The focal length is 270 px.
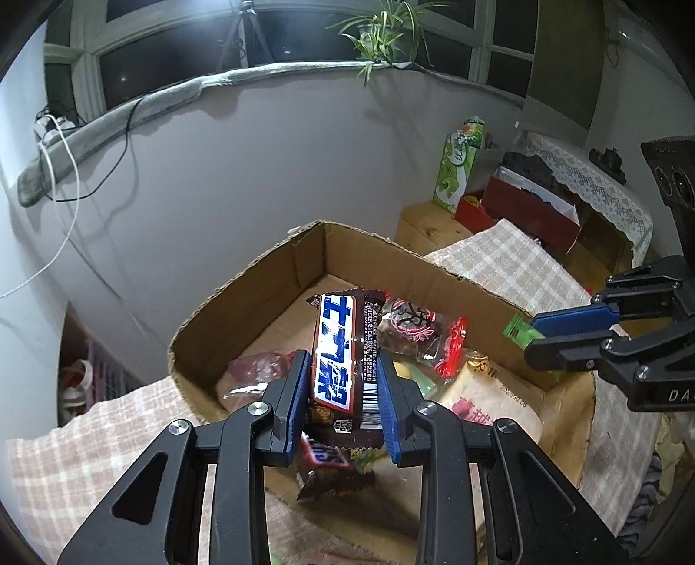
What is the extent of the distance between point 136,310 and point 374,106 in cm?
74.5

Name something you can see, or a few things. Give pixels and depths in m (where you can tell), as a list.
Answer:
- open cardboard box [260, 287]: 0.193 m
- grey wall [239, 183]: 0.479 m
- potted plant [382, 35]

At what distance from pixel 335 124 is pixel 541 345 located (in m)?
0.555

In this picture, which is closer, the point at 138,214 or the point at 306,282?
the point at 306,282

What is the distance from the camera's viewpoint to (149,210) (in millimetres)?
403

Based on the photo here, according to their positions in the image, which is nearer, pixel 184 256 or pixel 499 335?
pixel 499 335

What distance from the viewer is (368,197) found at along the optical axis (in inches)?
27.18

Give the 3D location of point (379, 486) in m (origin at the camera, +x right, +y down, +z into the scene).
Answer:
(0.020, 0.105, 0.112)

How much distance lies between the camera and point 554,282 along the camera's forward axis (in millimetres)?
268

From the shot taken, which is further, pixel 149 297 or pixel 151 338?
pixel 151 338

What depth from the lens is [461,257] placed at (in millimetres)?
287

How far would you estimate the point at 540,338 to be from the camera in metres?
0.112

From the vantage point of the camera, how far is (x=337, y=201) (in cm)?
64.3

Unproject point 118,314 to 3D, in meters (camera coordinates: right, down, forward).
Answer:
(-0.552, 0.062, 0.487)

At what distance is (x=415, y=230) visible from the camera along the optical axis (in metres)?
0.766

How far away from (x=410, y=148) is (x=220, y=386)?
0.707 m

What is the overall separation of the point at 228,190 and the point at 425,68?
1.837ft

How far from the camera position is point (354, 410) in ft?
0.331
